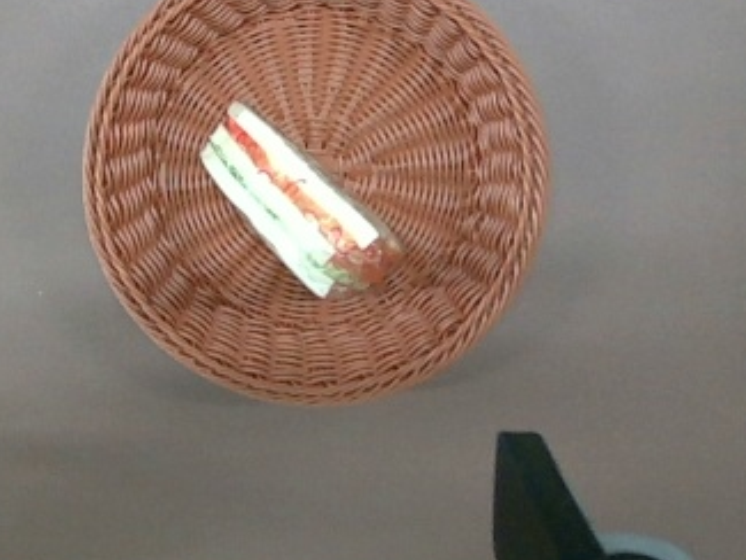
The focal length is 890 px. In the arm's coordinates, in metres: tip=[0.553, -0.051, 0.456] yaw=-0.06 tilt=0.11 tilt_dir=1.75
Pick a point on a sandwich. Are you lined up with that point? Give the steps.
Sandwich: pixel (304, 200)
Going straight down, the gripper lands at: (300, 211)
Gap right in the picture: about 0.002 m
Gap up in the picture: about 0.006 m
Picture right, in the arm's axes = (cos(yaw), sin(yaw)) = (cos(-0.06), sin(-0.06)) = (0.998, -0.060)
Picture up, in the arm's axes = (-sin(yaw), cos(yaw)) = (0.060, 0.998)
Move = gap right * picture right + gap up * picture up = 0.002 * (0.998, -0.060) + 0.006 * (0.060, 0.998) = (0.002, 0.006) m
Target = tip + move = (0.553, -0.051) + (0.002, 0.006) = (0.555, -0.045) m
Length of the move = sqrt(0.002^2 + 0.006^2) = 0.006 m
Lined up (within 0.02 m)? 0.006 < 0.02, so yes
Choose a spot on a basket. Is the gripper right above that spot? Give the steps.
Basket: pixel (166, 288)
Going straight down, the gripper lands at: (300, 211)
Gap right in the picture: about -0.093 m
Gap up in the picture: about -0.059 m
Picture right, in the arm's axes = (cos(yaw), sin(yaw)) = (cos(-0.06), sin(-0.06)) = (0.998, -0.060)
Picture up, in the arm's axes = (-sin(yaw), cos(yaw)) = (0.060, 0.998)
Move = gap right * picture right + gap up * picture up = -0.093 * (0.998, -0.060) + (-0.059) * (0.060, 0.998) = (-0.096, -0.053) m
Target = tip + move = (0.553, -0.051) + (-0.096, -0.053) = (0.457, -0.104) m
Length of the move = sqrt((-0.096)^2 + (-0.053)^2) = 0.110 m
Lined up (within 0.02 m)? 0.110 >= 0.02, so no
